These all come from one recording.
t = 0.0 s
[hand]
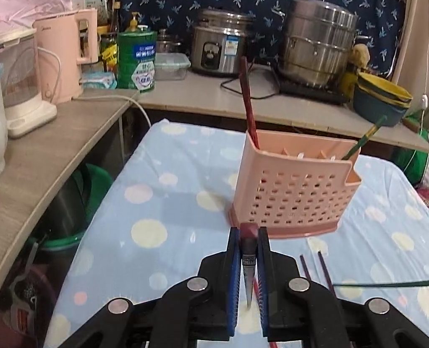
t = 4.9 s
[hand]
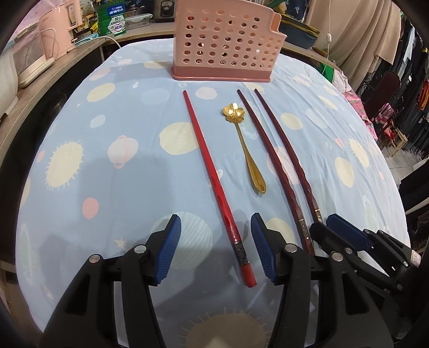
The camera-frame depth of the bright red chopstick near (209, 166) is 15.2 cm.
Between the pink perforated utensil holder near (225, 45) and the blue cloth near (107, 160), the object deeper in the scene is the pink perforated utensil holder.
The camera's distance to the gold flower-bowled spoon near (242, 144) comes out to 17.4 cm.
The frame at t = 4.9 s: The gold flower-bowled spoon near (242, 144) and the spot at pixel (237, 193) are 5.8 cm apart.
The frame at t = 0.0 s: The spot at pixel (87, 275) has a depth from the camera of 29.1 cm.
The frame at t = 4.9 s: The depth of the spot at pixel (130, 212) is 12.1 cm.
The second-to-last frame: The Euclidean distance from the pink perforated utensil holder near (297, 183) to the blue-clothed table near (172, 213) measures 19.4 cm.
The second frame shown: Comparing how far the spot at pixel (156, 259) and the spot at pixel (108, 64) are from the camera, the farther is the spot at pixel (108, 64).
